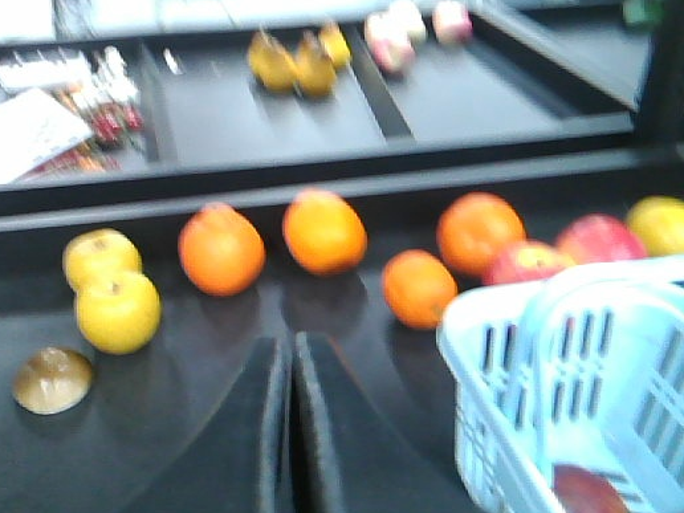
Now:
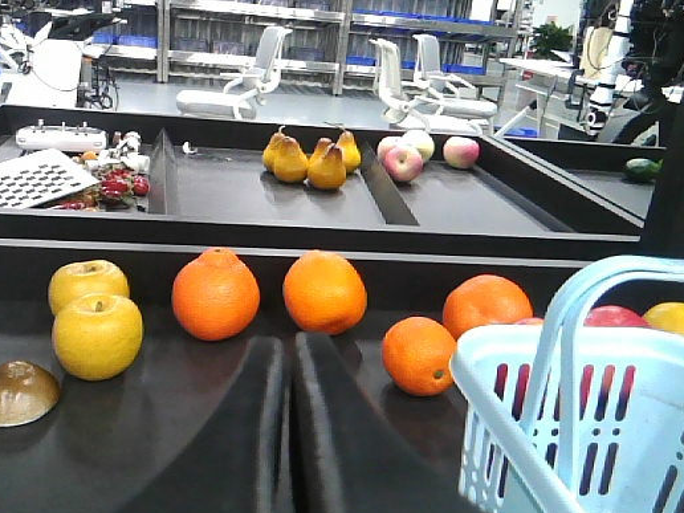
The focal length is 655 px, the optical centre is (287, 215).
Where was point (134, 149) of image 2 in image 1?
[117, 72]
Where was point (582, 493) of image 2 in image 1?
[572, 419]
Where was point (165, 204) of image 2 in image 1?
[159, 147]
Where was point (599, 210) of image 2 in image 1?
[595, 92]
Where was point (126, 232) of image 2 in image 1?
[126, 192]
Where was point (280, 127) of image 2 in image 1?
[261, 27]
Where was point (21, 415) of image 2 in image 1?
[63, 401]
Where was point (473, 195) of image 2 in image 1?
[468, 82]
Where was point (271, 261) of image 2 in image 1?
[269, 208]
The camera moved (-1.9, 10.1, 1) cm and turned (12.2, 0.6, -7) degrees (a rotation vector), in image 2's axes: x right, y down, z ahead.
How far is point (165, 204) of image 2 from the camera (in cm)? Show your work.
Match in image 1: (159, 147)
Lens distortion: small
Without the rotation = (159, 147) rotated by (-12.2, -0.6, 7) degrees = (153, 271)
Shift in y = 271 - 204 = 67 px
Pixels from centre = 271 - 215 = 56 px
Depth = (focal length * move down - pixels from centre * move ahead) / shift = (655 * 10.1 - 56 * 1) / 67 = (6615.5 - 56) / 67 = 6559.5 / 67 = 97.9 cm
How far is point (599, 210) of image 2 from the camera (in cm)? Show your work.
Match in image 1: (595, 92)
Lens distortion: small
Without the rotation = (595, 92) rotated by (-12.2, -0.6, 7) degrees = (587, 270)
Shift in y = 270 - 210 = 60 px
Pixels from centre = 270 - 215 = 55 px
Depth = (focal length * move down - pixels from centre * move ahead) / shift = (655 * 10.1 - 55 * 1) / 60 = (6615.5 - 55) / 60 = 6560.5 / 60 = 109.3 cm
